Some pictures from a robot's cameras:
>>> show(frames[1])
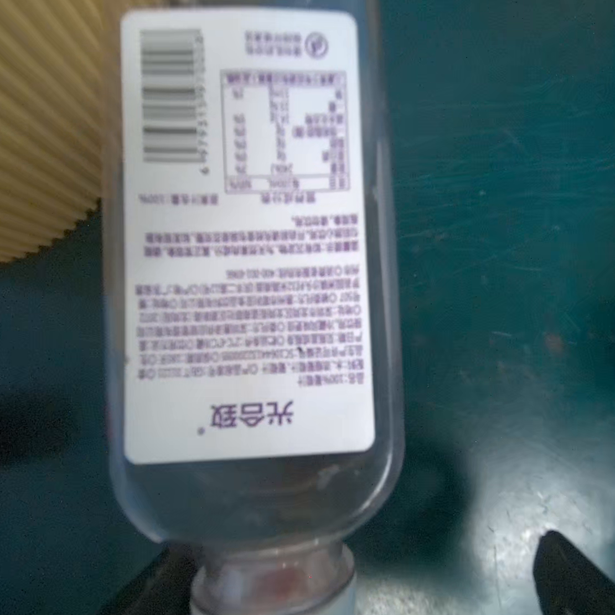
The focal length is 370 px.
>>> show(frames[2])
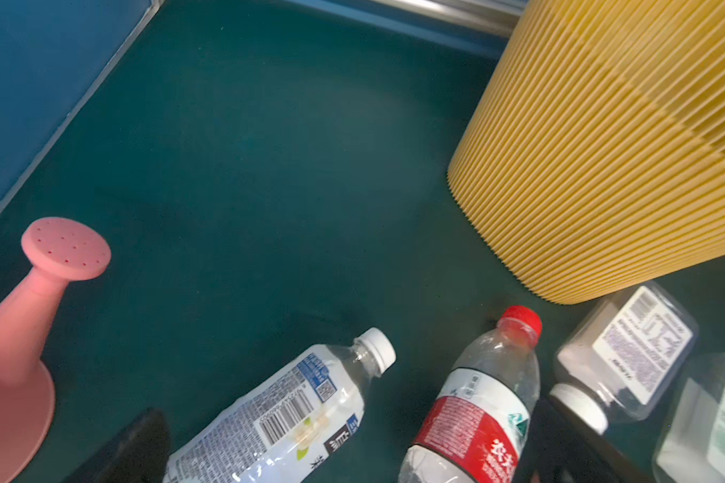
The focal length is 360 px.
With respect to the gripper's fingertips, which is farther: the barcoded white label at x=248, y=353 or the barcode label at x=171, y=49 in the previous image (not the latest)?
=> The barcode label.
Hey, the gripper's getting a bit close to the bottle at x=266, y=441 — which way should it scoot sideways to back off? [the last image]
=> Right.
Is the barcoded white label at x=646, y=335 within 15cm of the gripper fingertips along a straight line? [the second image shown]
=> No.
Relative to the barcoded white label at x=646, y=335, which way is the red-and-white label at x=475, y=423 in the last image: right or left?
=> Left.
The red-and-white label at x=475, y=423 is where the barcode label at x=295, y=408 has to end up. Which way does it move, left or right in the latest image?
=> Right.
